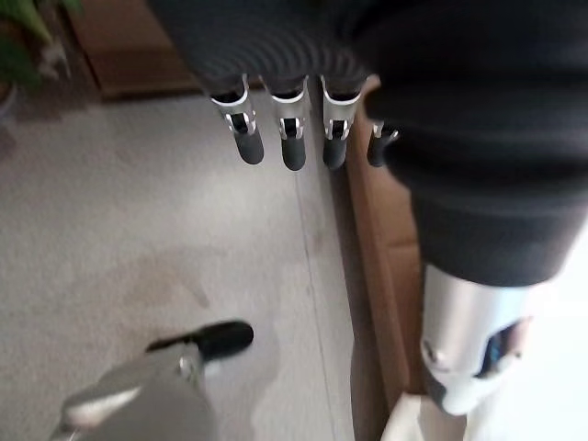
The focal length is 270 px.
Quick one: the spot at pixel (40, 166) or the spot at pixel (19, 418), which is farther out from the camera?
spot at pixel (40, 166)
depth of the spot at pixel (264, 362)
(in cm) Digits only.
58.3
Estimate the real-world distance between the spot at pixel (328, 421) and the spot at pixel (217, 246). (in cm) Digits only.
43.9
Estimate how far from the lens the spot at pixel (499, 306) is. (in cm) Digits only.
9.1
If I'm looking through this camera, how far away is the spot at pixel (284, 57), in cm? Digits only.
6.6
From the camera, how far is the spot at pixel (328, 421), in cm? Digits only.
56.6
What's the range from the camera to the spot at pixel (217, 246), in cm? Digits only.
62.7
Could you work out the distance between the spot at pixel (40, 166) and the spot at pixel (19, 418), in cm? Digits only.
49.9
